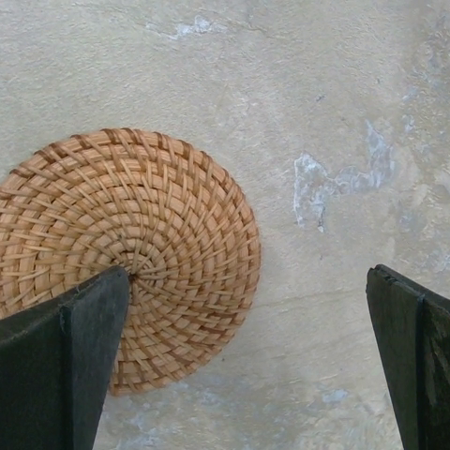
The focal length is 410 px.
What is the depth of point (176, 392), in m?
0.180
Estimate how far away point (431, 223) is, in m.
0.216
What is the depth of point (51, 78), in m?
0.136
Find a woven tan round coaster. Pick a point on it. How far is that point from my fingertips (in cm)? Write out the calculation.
Where the fingertips would meet: at (246, 273), depth ≈ 15.0 cm
Woven tan round coaster: at (127, 220), depth ≈ 15.2 cm
Ahead = object depth - fingertip depth = 15.2 - 15.0 = 0.2 cm
Right of the fingertips ≈ -4.5 cm
Down from the fingertips ≈ -1.9 cm
Distance = √(ahead² + right² + down²) = √(0.2² + (-4.5)² + (-1.9)²) = 4.9 cm
